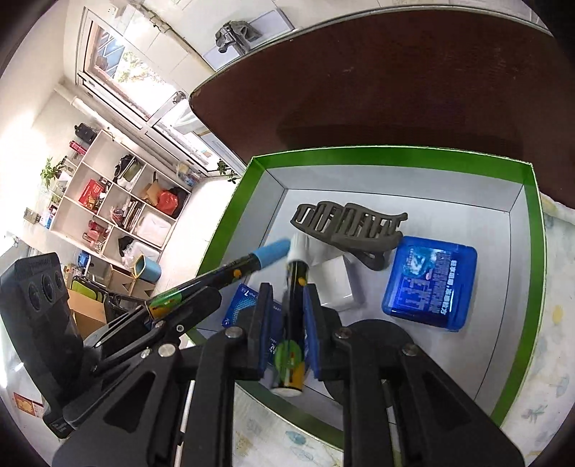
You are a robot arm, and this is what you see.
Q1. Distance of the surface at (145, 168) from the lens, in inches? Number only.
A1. 64.9

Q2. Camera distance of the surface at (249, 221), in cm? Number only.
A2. 24.3

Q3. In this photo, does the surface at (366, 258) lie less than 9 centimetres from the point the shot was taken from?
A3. no

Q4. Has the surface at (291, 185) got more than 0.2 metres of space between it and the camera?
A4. yes

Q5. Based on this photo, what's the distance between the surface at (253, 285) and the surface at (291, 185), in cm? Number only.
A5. 12.3

